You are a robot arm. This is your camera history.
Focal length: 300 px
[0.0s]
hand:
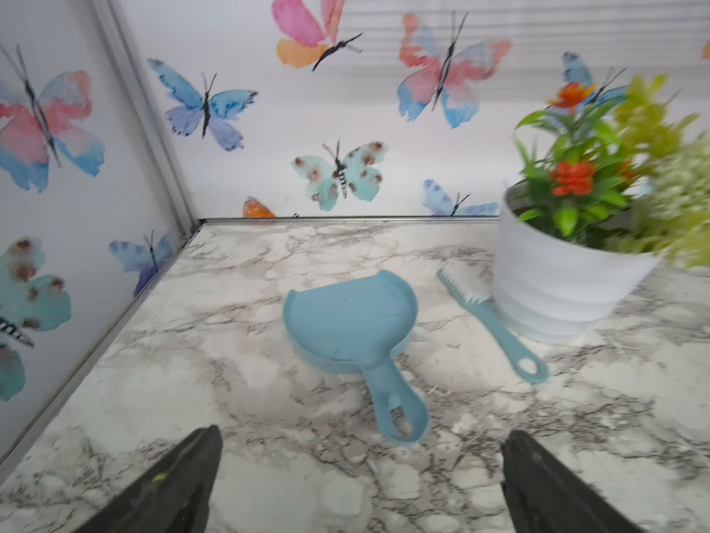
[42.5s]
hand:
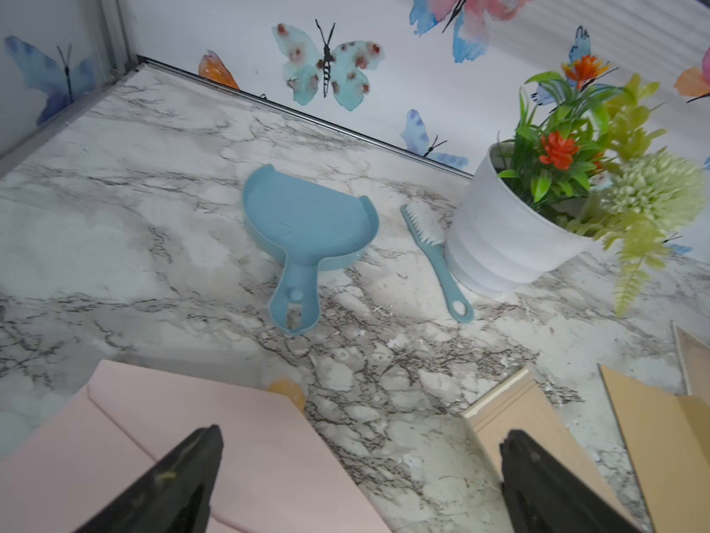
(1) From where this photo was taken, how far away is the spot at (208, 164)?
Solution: 13 inches.
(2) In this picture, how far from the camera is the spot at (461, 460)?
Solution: 9 inches.
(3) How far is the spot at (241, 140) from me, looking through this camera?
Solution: 15 inches.
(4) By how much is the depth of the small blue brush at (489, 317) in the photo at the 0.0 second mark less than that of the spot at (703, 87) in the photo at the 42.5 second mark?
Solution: 4 inches.
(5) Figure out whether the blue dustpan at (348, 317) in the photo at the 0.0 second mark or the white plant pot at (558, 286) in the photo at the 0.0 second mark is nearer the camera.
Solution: The white plant pot.
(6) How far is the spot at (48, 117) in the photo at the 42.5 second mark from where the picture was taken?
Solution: 14 inches.
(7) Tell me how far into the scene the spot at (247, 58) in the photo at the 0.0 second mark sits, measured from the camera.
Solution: 16 inches.
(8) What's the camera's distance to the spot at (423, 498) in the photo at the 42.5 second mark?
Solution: 8 inches.
